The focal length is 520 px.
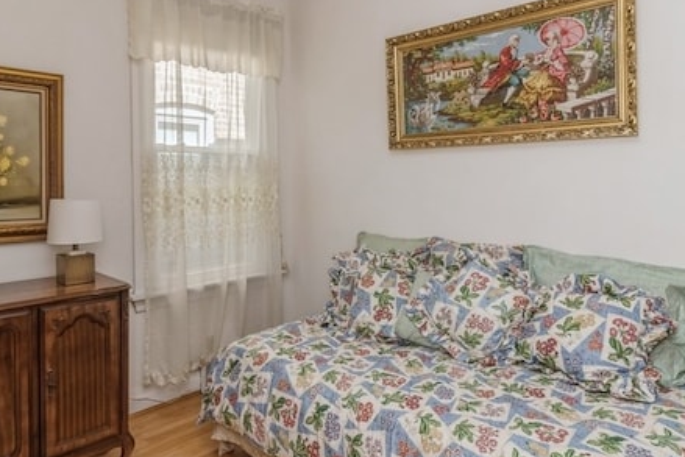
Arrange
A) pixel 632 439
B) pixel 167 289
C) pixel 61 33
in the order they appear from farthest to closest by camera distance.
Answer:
pixel 167 289
pixel 61 33
pixel 632 439

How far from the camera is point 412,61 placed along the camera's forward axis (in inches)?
115

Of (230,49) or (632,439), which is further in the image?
(230,49)

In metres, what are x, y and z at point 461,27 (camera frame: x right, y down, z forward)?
(0.63, -1.07, 2.71)

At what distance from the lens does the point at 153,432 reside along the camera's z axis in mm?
2753

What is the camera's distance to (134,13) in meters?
2.73

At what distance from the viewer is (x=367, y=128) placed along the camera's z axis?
127 inches

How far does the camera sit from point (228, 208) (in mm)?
3209

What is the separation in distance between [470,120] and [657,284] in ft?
3.78

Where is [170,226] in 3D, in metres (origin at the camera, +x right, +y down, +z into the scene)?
(-0.99, -0.01, 2.94)

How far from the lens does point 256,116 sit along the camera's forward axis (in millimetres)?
3350

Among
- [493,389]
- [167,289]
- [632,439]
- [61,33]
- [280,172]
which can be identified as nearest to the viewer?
[632,439]

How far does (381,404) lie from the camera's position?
1911 mm

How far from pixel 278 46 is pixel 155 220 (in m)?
1.48

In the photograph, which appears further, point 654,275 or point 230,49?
point 230,49

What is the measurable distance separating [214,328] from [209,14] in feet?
6.37

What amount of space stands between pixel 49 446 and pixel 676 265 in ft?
8.78

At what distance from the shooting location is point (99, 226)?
2.41m

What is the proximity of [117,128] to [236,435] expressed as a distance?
1697 mm

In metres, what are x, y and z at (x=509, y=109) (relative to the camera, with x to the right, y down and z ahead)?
(0.83, -0.60, 2.59)

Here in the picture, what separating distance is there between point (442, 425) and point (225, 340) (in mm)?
1904

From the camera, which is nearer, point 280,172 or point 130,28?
point 130,28

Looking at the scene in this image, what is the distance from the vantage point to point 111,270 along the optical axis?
2.77 metres
